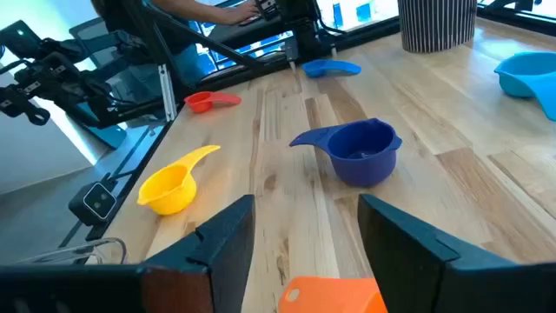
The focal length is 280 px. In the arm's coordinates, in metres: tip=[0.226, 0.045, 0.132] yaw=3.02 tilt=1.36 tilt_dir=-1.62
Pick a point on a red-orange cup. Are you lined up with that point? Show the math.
Red-orange cup: at (334, 294)
Going straight down, the gripper lands: below the picture
Gap right in the picture ≈ -0.008 m
Gap up in the picture ≈ 0.019 m
Picture right, in the arm's axes = (cos(yaw), sin(yaw)) = (cos(3.02), sin(3.02)) = (-0.993, 0.121)
Picture up, in the arm's axes = (-sin(yaw), cos(yaw)) = (-0.121, -0.993)
Move = gap right * picture right + gap up * picture up = -0.008 * (-0.993, 0.121) + 0.019 * (-0.121, -0.993) = (0.006, -0.020) m
Goal = tip + move = (0.226, 0.045) + (0.006, -0.020) = (0.232, 0.025) m
Length of the move = sqrt(0.006^2 + (-0.020)^2) = 0.021 m
Lined up (within 0.02 m)? 0.021 >= 0.02, so no
